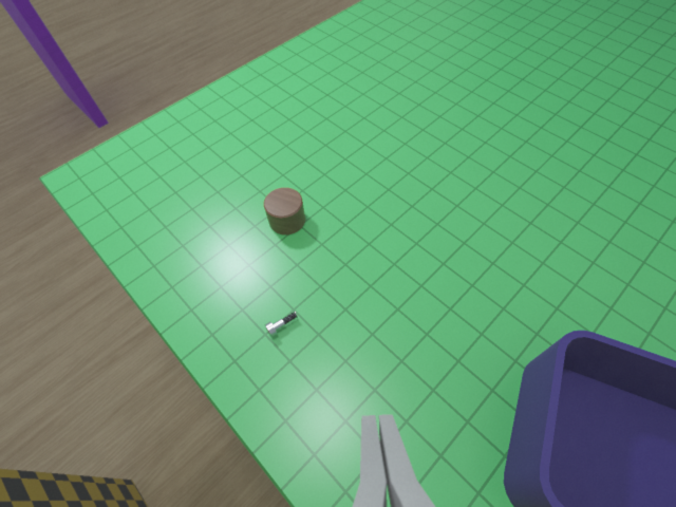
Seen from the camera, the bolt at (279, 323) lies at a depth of 12 inches.
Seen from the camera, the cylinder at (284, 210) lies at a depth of 13 inches.
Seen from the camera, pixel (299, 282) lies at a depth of 13 inches.
